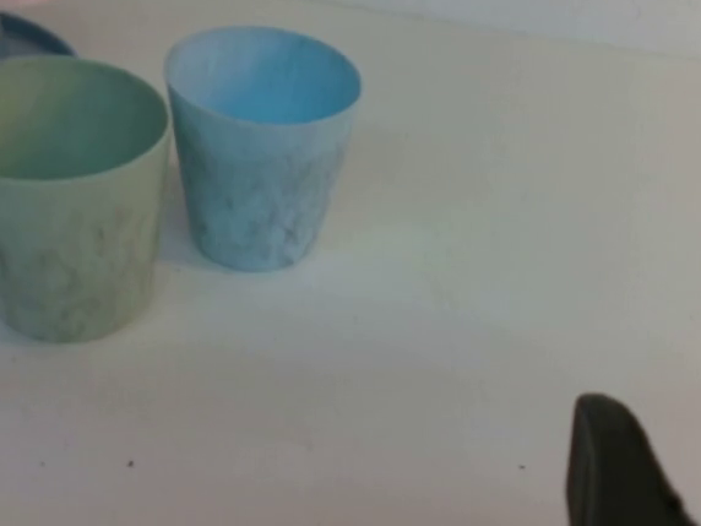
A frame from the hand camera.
<question>For a vector drawn from the mint-green cup at x=75, y=195 to the light blue cup at x=262, y=146 in image coordinates, does its horizontal component point right or left?
(1) left
(2) right</question>
<answer>(2)</answer>
<question>If a cover slid in from the right edge of the image, would the mint-green cup at x=75, y=195 be hidden before or after the light blue cup at x=262, y=146?
(1) before
(2) after</question>
<answer>(2)</answer>
